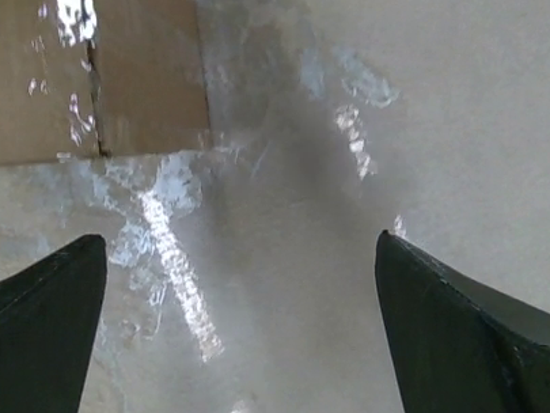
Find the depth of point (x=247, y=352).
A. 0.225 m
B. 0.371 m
A
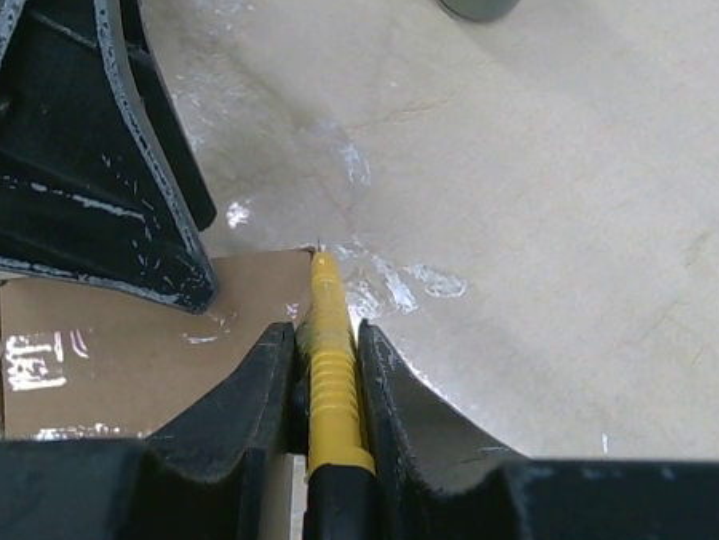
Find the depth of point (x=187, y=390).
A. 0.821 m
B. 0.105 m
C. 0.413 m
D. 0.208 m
D
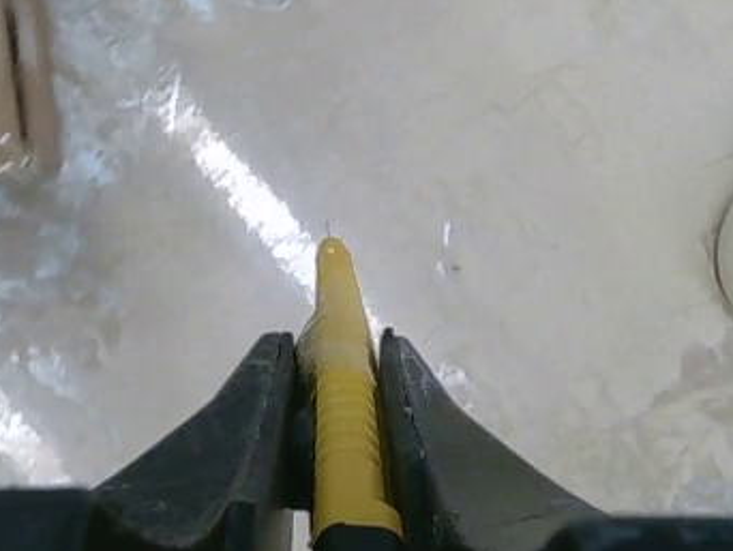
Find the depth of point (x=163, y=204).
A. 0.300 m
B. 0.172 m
A
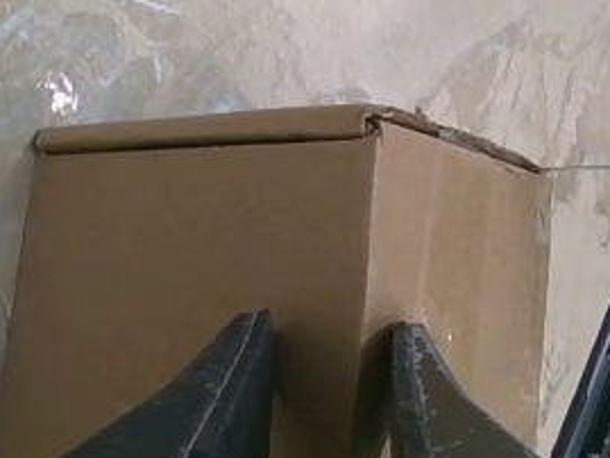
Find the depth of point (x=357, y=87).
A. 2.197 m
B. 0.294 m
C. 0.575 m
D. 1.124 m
B
